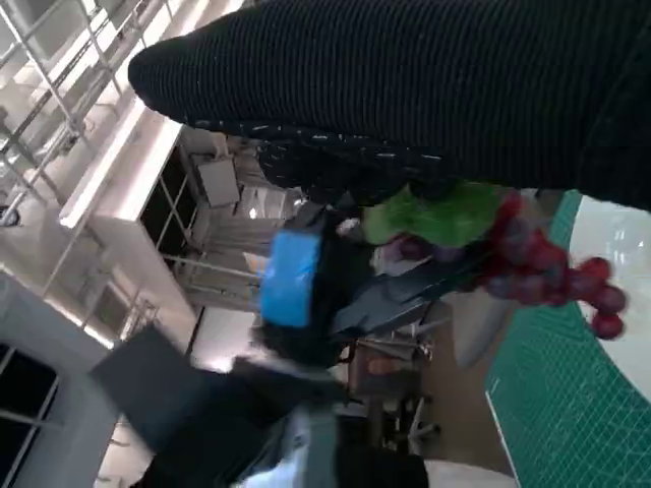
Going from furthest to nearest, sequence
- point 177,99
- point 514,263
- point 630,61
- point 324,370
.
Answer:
1. point 324,370
2. point 514,263
3. point 177,99
4. point 630,61

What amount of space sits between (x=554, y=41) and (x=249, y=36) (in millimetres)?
64

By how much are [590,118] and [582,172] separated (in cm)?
1.1

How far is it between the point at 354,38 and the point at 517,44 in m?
0.032

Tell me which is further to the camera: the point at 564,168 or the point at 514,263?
the point at 514,263

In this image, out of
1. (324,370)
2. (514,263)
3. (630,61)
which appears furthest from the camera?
(324,370)

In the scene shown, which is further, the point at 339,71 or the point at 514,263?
the point at 514,263

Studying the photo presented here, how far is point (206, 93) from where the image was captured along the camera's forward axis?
101 mm

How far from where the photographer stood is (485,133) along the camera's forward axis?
0.272ft

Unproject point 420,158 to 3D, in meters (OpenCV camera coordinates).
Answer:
(0.022, -0.019, 0.093)

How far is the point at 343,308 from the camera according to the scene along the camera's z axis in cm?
20.1

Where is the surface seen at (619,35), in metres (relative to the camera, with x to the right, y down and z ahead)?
(0.049, -0.034, 0.068)

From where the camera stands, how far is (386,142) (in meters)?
0.094

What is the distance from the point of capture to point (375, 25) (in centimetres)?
8.4

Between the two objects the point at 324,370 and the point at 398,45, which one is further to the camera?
the point at 324,370

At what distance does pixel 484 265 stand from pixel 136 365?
0.504 feet

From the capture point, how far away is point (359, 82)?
0.289 feet

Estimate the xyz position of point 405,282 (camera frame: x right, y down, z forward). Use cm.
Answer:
(3.4, 1.7, 17.5)

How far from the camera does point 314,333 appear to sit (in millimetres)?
203

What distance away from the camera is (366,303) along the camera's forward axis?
18.8 cm

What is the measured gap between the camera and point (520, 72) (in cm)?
7.5

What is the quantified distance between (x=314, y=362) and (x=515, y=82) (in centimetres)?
16.7

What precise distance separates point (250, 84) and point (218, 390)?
0.459ft
